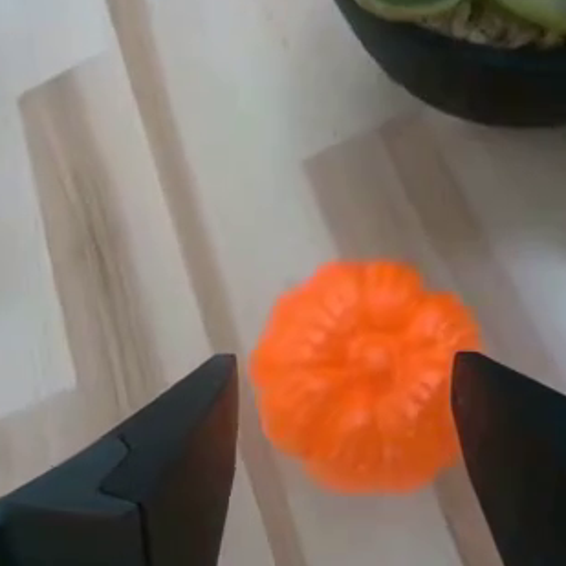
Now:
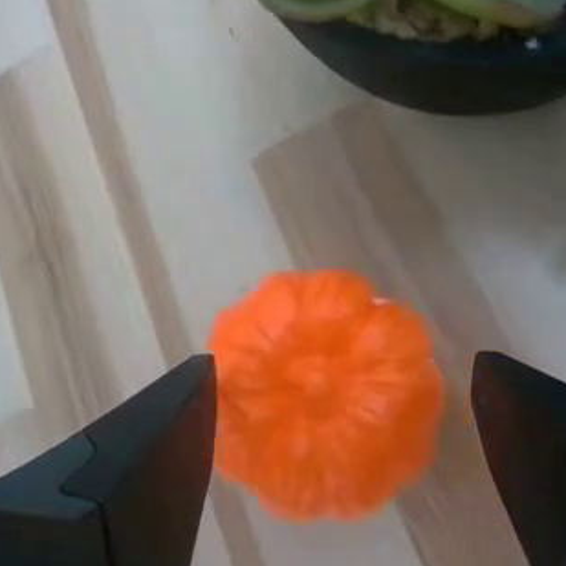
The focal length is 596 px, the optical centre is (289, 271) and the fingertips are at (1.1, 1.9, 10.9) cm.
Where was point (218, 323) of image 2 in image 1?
[278, 303]
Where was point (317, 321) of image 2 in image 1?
[377, 303]
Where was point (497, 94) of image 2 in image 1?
[550, 103]
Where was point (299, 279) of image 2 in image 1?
[357, 266]
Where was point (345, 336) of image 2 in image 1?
[402, 318]
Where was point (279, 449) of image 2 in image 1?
[338, 420]
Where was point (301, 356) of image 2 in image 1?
[361, 334]
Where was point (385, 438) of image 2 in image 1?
[436, 414]
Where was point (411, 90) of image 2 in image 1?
[470, 96]
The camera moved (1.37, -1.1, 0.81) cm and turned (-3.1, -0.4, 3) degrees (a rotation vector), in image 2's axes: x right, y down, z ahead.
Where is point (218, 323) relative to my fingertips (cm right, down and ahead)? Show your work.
Same point in image 1: (278, 303)
Lens distortion: small
With the camera's turn undone = (278, 303) rotated by (3.1, 0.4, -3) degrees = (283, 271)
Parallax in x = 283 − 218 = 65 px
Pixels from centre = 283 − 289 = -6 px
Depth = (focal length × move right − pixels from centre × move ahead) / parallax = (596 × 1.37 − (-6) × 0.81) / 65 = (816.52 − (-4.86)) / 65 = 821.38 / 65 = 12.6 cm
Right of the camera = (x − centre x) × depth / focal length = (218 − 289) × 12.6 / 596 = -1.5 cm
Down from the camera = (y − centre y) × depth / focal length = (323 − 271) × 12.6 / 596 = 1.1 cm
Offset = (right, down, depth) − fingertips = (-1.5, 1.1, 12.6) − (1.1, 1.9, 10.9) = (-2.6, -0.8, 1.7) cm
If I closed now, would that point be between the fingertips? no
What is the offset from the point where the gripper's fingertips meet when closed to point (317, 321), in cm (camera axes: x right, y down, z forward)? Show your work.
Same point in image 1: (377, 303)
Lens distortion: small
With the camera's turn undone = (377, 303) rotated by (3.1, 0.4, -3) degrees = (382, 266)
Parallax in x = 382 − 317 = 65 px
Pixels from centre = 382 − 289 = 93 px
Depth = (focal length × move right − pixels from centre × move ahead) / parallax = (596 × 1.37 − 93 × 0.81) / 65 = (816.52 − 75.33) / 65 = 741.19 / 65 = 11.4 cm
Right of the camera = (x − centre x) × depth / focal length = (317 − 289) × 11.4 / 596 = 0.5 cm
Down from the camera = (y − centre y) × depth / focal length = (321 − 271) × 11.4 / 596 = 1.0 cm
Offset = (right, down, depth) − fingertips = (0.5, 1.0, 11.4) − (1.1, 1.9, 10.9) = (-0.6, -0.9, 0.5) cm
If I closed now, would that point be between the fingertips? maybe
